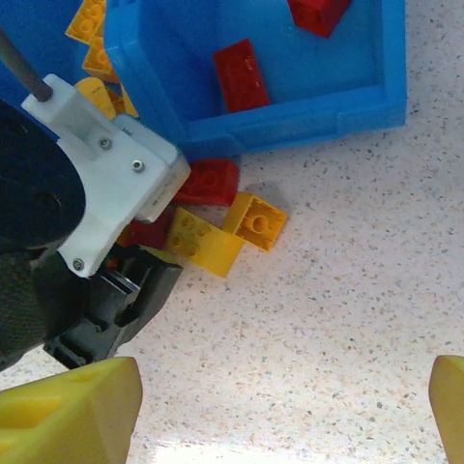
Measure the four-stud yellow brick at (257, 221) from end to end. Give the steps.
Actual size ≈ 4.0 cm
Edges: (230, 208), (279, 232)
Size in pixels = √((279 − 230)² + (232 − 208)²) = 55 px
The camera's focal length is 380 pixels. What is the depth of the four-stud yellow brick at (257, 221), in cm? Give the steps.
Distance from the camera = focal length × actual size ÷ size in pixels = 380 × 4.0 ÷ 55 = 27.6 cm
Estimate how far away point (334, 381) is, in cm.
25.3
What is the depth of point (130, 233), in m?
0.266
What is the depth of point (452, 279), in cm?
24.4
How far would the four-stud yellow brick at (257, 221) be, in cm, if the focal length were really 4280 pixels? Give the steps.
Distance from the camera = focal length × actual size ÷ size in pixels = 4280 × 4.0 ÷ 55 = 311.3 cm
